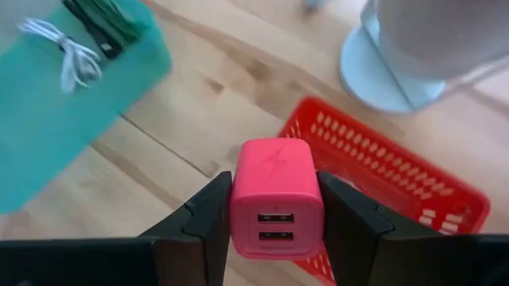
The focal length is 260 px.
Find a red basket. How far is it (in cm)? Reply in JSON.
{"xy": [382, 187], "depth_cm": 23.6}
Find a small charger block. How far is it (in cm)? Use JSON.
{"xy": [276, 197], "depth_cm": 8.3}
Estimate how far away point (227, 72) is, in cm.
27.8
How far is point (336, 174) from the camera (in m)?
0.243
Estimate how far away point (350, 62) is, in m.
0.258
